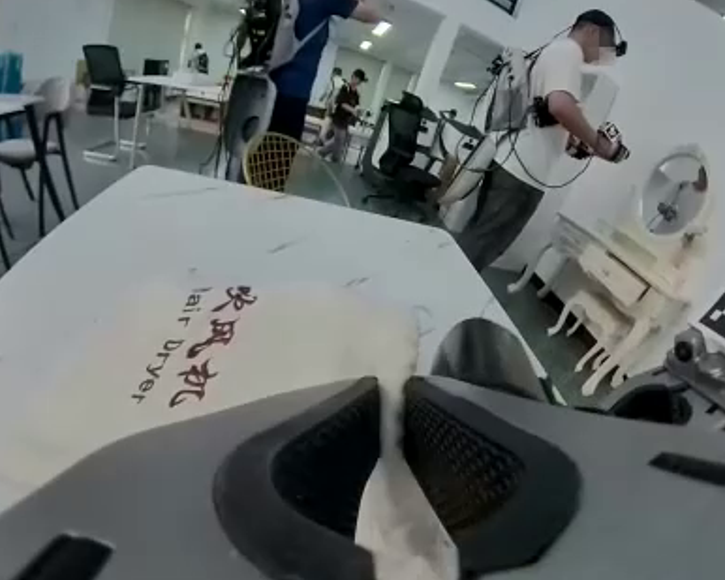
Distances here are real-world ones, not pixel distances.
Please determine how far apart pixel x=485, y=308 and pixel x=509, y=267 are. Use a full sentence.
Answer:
The 3D distance between pixel x=485, y=308 and pixel x=509, y=267 comes to 230.4 centimetres.
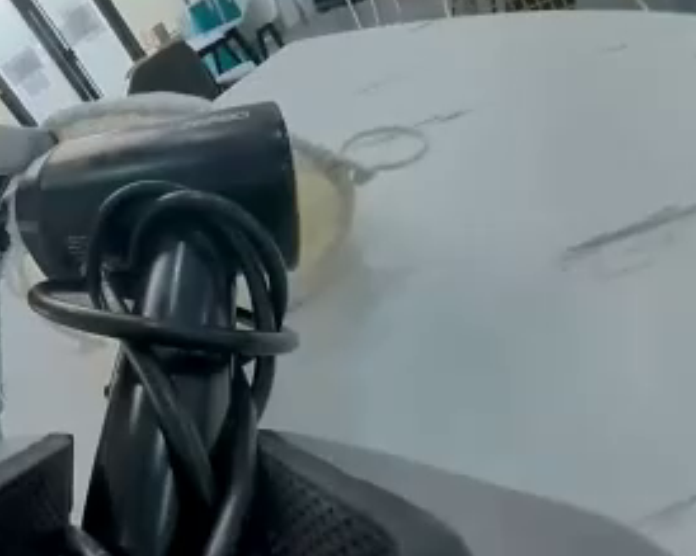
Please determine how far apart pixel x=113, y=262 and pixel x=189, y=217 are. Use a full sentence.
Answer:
The 3D distance between pixel x=113, y=262 and pixel x=189, y=217 comes to 2.7 centimetres.
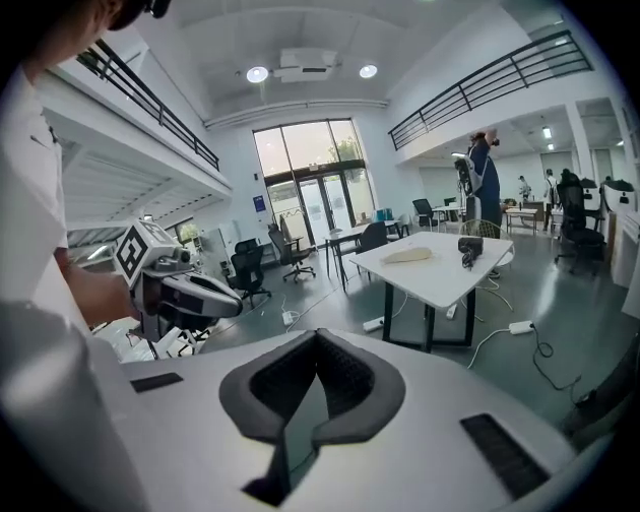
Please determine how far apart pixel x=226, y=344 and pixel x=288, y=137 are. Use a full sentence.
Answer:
The 3D distance between pixel x=226, y=344 and pixel x=288, y=137 comes to 574.7 centimetres.
